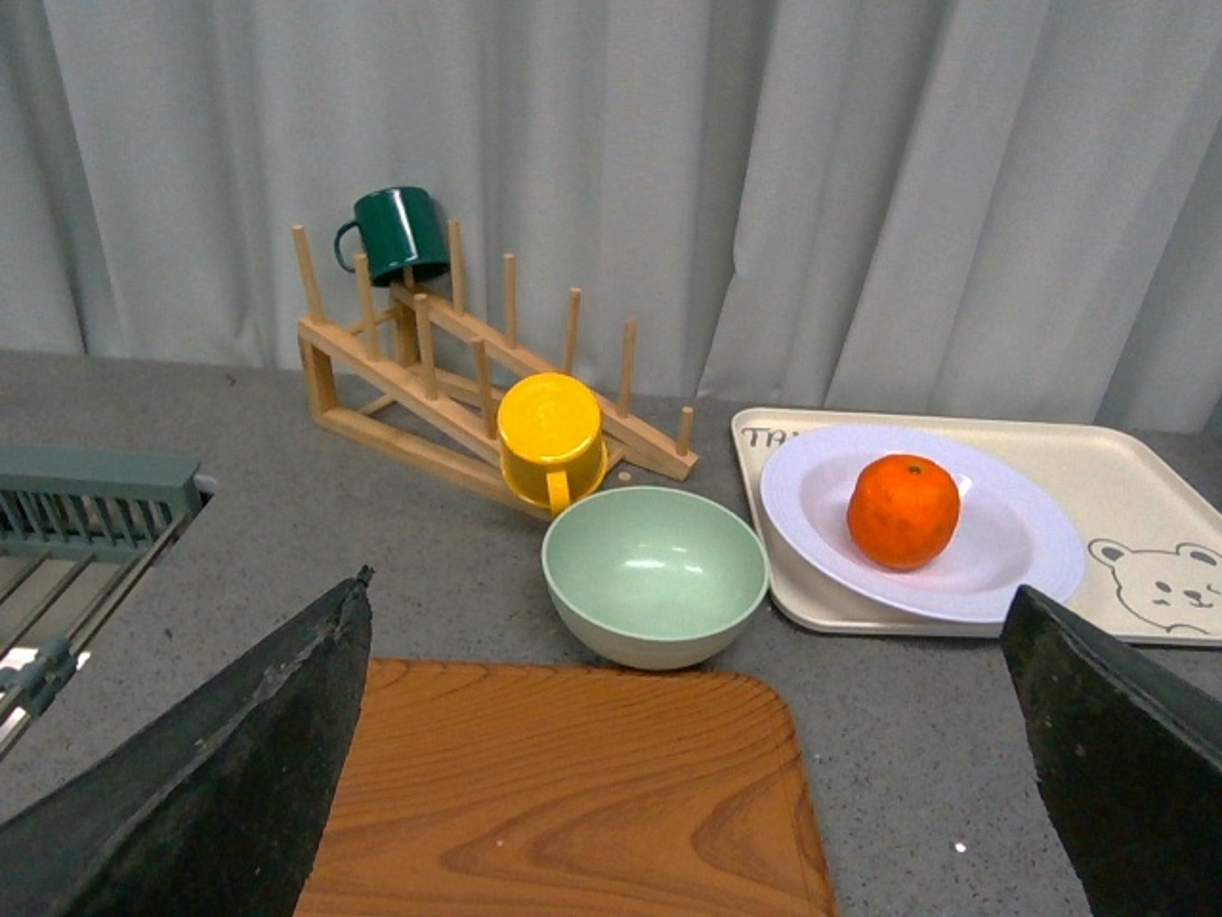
How far does the orange seen at [902, 516] lie from the point of view of this shot? Measure in centimetres.
Answer: 50.5cm
width check, the orange seen at [902, 516] vs 10cm: is it wider
Return a boolean.
Answer: false
Estimate how far from the lens the dark green mug seen at [396, 218] is. Measure in centimetres.
Answer: 63.8cm
